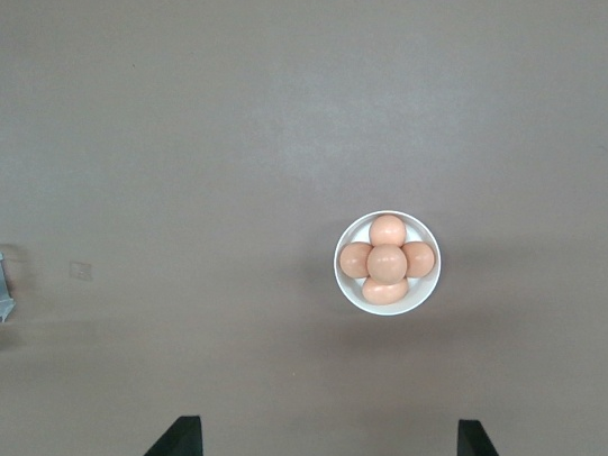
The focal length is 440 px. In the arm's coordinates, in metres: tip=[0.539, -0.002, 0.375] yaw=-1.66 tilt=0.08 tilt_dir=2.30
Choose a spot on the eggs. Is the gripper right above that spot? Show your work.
Eggs: pixel (387, 262)
Spot straight below the gripper: (365, 272)
Error right in the picture ≈ 0.025 m
Error up in the picture ≈ 0.013 m
Picture right, in the arm's axes = (cos(yaw), sin(yaw)) = (cos(-1.66), sin(-1.66)) = (-0.089, -0.996)
Picture up, in the arm's axes = (-sin(yaw), cos(yaw)) = (0.996, -0.089)
Move = error right × picture right + error up × picture up = 0.025 × (-0.089, -0.996) + 0.013 × (0.996, -0.089) = (0.011, -0.026) m
Goal = tip + move = (0.539, -0.002) + (0.011, -0.026) = (0.550, -0.028) m
Distance to move = √(0.011² + (-0.026)²) = 0.028 m
Lined up (within 0.02 m)? 0.028 ≥ 0.02, so no
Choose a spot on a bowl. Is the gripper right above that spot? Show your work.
Bowl: pixel (347, 288)
Spot straight below the gripper: (365, 272)
Error right in the picture ≈ -0.020 m
Error up in the picture ≈ -0.020 m
Picture right, in the arm's axes = (cos(yaw), sin(yaw)) = (cos(-1.66), sin(-1.66)) = (-0.089, -0.996)
Picture up, in the arm's axes = (-sin(yaw), cos(yaw)) = (0.996, -0.089)
Move = error right × picture right + error up × picture up = -0.020 × (-0.089, -0.996) + (-0.020) × (0.996, -0.089) = (-0.018, 0.022) m
Goal = tip + move = (0.539, -0.002) + (-0.018, 0.022) = (0.521, 0.020) m
Distance to move = √((-0.018)² + 0.022²) = 0.028 m
Lined up (within 0.02 m)? 0.028 ≥ 0.02, so no
